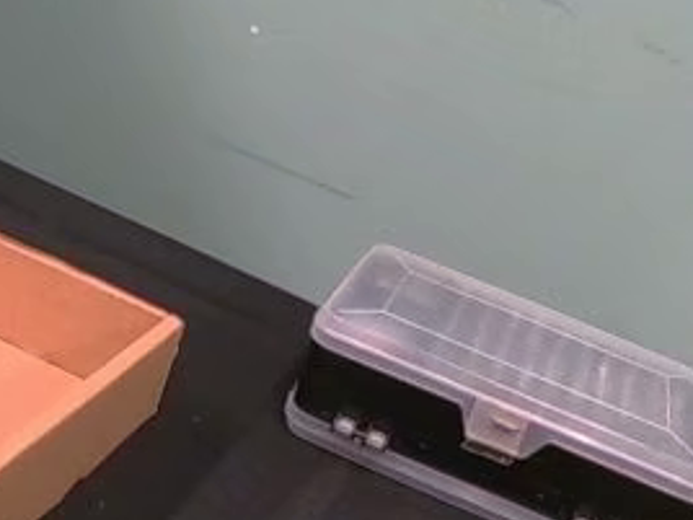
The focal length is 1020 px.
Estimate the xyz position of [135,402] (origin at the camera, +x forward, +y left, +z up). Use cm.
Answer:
(33.8, 7.0, -4.8)

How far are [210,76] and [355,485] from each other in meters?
0.458

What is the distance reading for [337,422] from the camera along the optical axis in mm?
366

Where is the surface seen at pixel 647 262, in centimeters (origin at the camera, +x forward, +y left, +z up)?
(68.4, -20.2, -0.2)

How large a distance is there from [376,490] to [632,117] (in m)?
0.383

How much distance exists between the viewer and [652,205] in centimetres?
67.1

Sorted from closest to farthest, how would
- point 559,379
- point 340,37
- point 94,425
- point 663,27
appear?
1. point 94,425
2. point 559,379
3. point 663,27
4. point 340,37

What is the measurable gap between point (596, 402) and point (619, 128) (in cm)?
33.2

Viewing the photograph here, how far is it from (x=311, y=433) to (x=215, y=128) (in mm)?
433

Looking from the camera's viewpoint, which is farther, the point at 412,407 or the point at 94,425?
the point at 412,407

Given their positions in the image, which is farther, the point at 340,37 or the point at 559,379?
the point at 340,37

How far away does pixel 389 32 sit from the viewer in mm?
699

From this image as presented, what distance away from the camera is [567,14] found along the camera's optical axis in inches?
25.78

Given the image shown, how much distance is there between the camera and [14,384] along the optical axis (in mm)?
352

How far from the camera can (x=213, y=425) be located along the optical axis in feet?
1.215

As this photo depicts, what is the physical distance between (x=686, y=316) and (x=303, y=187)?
0.939 feet

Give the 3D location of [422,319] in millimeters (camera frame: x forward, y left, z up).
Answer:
(386, -29, -23)

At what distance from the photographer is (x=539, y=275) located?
0.714 meters

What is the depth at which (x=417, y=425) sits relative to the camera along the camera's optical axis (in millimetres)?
363

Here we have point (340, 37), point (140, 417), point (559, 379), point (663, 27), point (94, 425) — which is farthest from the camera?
point (340, 37)

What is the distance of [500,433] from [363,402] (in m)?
0.050

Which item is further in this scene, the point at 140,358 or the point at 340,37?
the point at 340,37

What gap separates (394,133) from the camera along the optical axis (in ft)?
2.362
